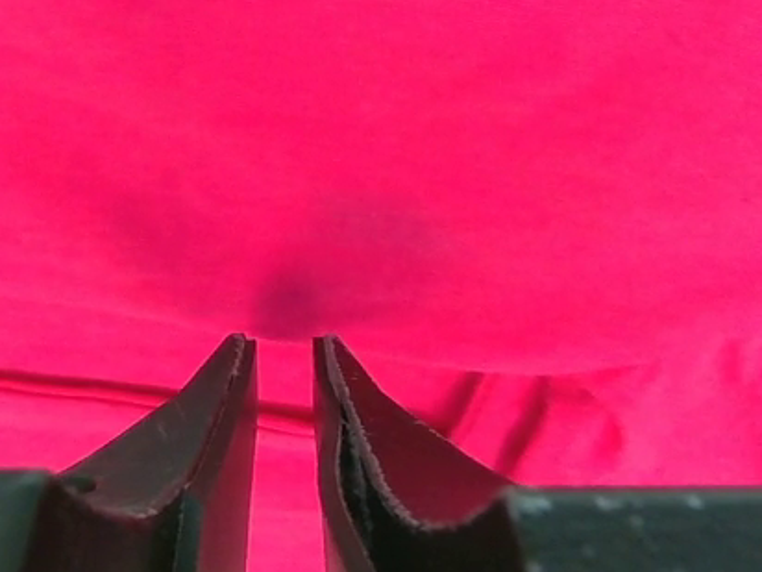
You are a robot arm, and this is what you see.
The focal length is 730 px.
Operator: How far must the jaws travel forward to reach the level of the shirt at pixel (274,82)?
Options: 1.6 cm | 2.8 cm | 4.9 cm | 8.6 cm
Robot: 2.8 cm
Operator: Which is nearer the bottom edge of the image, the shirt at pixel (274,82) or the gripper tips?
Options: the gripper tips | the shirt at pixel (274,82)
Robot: the gripper tips
